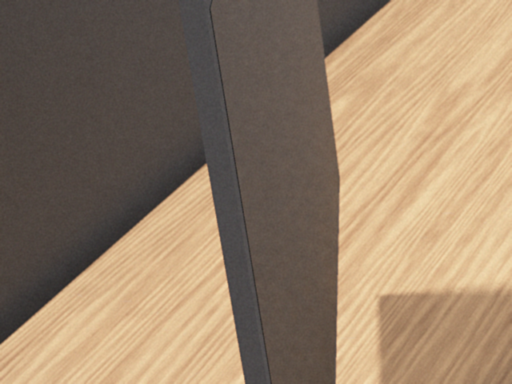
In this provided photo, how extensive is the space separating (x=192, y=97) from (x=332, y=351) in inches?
23.91

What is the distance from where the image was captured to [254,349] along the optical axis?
52.5 cm

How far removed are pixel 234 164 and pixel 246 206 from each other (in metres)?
0.03

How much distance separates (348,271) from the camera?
1.18 m

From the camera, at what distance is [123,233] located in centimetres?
133.7

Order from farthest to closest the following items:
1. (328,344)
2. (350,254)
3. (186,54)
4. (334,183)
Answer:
(186,54) > (350,254) > (334,183) > (328,344)

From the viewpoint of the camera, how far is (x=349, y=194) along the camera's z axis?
1303mm

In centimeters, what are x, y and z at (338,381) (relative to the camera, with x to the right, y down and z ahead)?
(5.9, 13.4, 104.5)

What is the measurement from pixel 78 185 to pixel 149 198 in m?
0.12

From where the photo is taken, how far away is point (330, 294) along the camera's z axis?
0.87m

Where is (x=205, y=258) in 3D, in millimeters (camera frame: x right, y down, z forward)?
(-43, 55, 1236)

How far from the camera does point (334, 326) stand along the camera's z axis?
880mm

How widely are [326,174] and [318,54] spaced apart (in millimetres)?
87

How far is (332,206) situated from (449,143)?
0.42 metres

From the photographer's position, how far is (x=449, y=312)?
3.627 feet

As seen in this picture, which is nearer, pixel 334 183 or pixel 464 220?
pixel 334 183

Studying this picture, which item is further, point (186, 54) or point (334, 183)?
point (186, 54)

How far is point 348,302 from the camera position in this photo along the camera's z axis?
3.735ft

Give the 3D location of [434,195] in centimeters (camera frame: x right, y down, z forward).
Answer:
(15.5, 0.3, 127.8)

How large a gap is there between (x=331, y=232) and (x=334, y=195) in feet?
0.21

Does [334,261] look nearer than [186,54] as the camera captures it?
Yes

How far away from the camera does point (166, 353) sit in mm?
1111

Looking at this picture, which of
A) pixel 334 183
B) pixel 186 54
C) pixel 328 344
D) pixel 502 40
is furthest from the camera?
pixel 502 40
